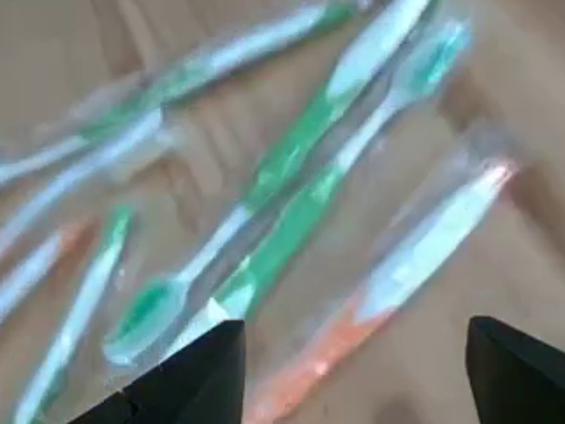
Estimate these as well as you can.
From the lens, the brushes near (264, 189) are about 20.2cm away.
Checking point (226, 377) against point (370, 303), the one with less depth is point (226, 377).
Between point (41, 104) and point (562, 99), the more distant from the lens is point (41, 104).
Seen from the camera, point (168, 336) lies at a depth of 18.7cm.
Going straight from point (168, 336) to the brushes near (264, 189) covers 6.0cm.
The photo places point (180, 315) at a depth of 19.0cm.
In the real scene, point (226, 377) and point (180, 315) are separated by 10.7cm, point to point.
